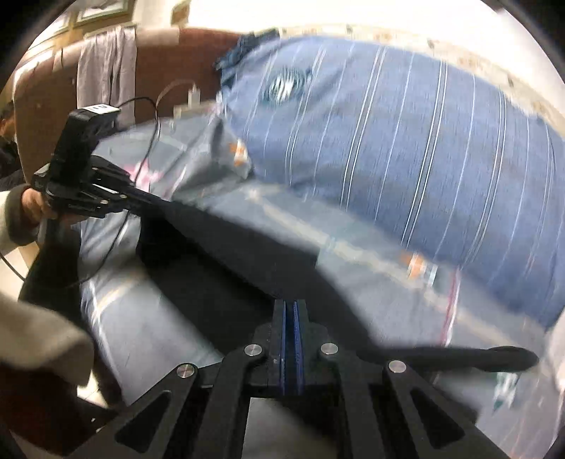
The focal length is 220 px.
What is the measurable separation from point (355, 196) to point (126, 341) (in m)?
0.486

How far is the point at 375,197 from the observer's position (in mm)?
426

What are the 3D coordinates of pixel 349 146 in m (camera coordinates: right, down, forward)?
(0.144, -0.225, 0.423)

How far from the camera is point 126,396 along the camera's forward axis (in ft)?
0.455

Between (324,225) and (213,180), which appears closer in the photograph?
(324,225)

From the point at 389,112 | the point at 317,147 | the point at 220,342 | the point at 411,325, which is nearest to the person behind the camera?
the point at 220,342

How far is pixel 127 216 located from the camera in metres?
0.343

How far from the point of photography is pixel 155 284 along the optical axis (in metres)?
0.256

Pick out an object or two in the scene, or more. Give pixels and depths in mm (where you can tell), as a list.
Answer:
- large blue striped pillow [406, 148]: 360 mm
- brown headboard [159, 64]
- pants [226, 254]

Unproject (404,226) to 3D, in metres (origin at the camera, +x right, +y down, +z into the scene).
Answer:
(0.256, -0.050, 0.411)

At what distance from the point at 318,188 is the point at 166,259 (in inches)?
14.43

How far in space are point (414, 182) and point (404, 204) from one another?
1.99 inches

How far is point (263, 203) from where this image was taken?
44.0cm

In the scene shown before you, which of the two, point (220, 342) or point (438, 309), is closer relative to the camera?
point (220, 342)

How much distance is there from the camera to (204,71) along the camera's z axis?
21.43 inches

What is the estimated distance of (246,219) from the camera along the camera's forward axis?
15.00 inches

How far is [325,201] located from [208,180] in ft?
0.920

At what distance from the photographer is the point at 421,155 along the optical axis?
0.346 meters
